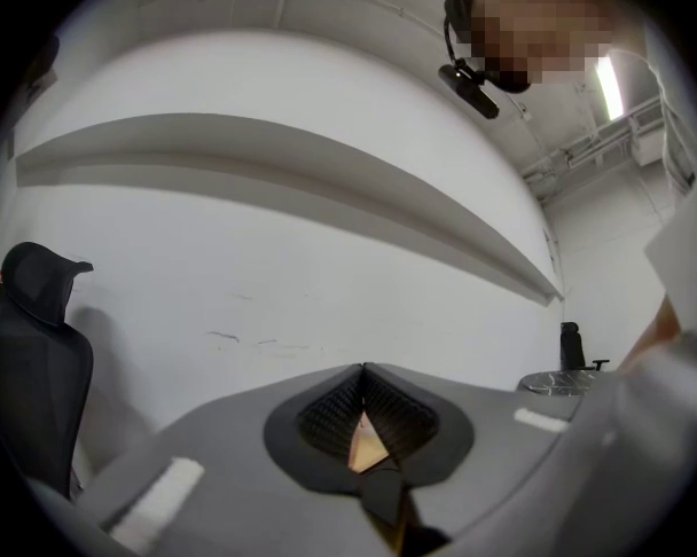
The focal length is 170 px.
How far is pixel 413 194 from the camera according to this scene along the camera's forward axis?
0.522m

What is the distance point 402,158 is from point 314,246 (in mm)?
380

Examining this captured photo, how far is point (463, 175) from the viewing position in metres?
0.602

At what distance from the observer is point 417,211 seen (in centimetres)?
60.7

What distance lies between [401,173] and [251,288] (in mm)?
517

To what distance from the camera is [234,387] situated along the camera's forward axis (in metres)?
0.328

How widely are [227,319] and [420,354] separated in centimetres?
57.8

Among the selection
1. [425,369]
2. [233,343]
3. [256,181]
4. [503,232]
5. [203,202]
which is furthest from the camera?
[503,232]

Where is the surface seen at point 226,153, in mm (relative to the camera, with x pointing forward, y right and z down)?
(404, -378, -387)

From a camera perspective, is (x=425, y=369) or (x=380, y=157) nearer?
(x=380, y=157)

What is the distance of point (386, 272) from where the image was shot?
549mm

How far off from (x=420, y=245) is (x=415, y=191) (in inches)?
8.19

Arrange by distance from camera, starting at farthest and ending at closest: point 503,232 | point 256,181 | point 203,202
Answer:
point 503,232 → point 256,181 → point 203,202

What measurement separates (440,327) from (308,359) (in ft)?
1.581

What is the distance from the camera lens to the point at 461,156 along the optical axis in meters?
0.665

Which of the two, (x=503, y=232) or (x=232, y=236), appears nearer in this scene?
(x=232, y=236)

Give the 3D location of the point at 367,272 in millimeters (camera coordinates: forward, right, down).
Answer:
(522, 57, -19)

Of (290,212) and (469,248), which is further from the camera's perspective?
(469,248)

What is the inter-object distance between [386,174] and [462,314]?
2.052 ft

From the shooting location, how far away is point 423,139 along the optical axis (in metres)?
0.552

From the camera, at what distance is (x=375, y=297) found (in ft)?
1.682

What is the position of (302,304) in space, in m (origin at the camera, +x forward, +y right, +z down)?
(0.433, -0.119, 0.066)

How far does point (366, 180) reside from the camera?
0.499 m
